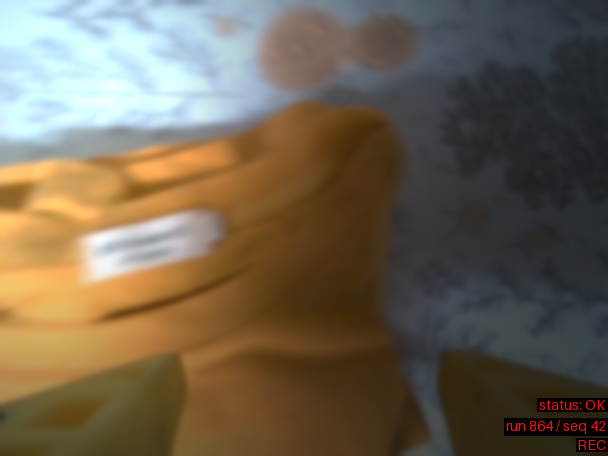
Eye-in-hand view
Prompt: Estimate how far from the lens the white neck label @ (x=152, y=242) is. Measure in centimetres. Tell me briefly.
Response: Depth: 12.3 centimetres.

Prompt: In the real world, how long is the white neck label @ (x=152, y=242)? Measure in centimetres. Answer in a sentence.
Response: I'd guess 4.8 centimetres.

